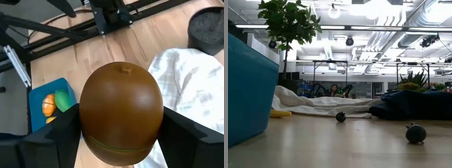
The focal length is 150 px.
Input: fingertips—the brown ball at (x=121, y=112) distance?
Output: about 0.037 meters
